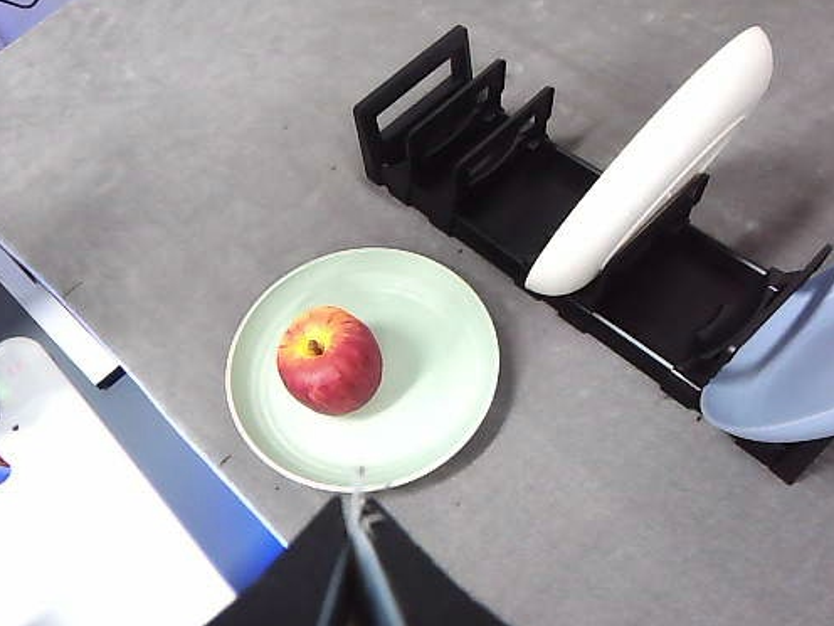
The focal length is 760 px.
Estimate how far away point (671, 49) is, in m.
0.669
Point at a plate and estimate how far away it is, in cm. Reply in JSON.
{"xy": [434, 372], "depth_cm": 55.6}
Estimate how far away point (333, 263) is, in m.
0.598
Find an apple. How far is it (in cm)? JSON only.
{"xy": [330, 360], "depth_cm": 50.5}
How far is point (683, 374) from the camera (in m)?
0.499
